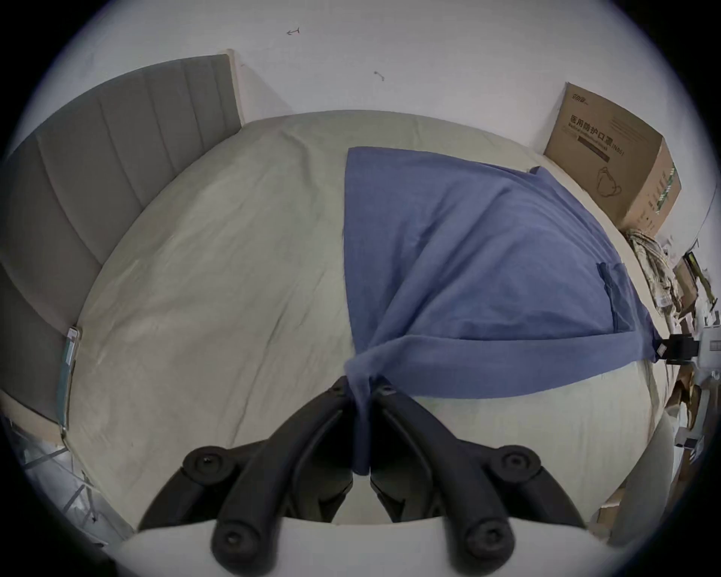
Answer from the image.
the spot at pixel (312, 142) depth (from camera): 39.2 cm.
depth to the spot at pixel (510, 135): 68.1 cm.
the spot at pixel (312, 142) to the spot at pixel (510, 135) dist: 97.6 cm.
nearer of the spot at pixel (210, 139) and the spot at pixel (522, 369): The spot at pixel (522, 369).
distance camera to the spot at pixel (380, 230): 21.1 cm.
